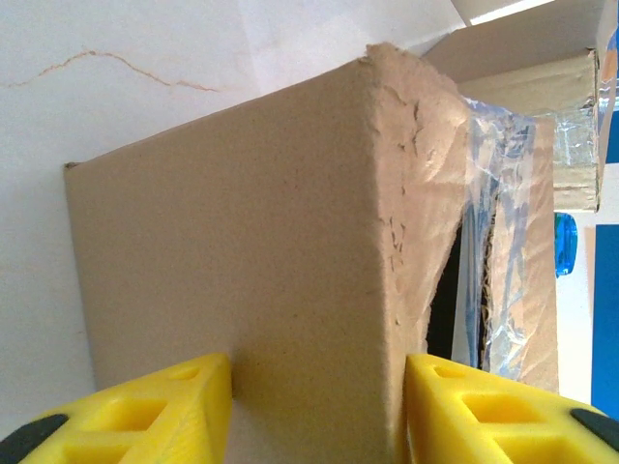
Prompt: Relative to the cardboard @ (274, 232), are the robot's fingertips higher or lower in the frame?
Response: lower

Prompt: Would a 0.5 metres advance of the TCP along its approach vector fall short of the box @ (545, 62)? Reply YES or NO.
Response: NO

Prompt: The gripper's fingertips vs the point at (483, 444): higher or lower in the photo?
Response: higher

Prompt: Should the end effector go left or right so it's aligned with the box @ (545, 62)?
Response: right

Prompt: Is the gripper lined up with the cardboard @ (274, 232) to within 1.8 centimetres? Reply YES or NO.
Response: NO

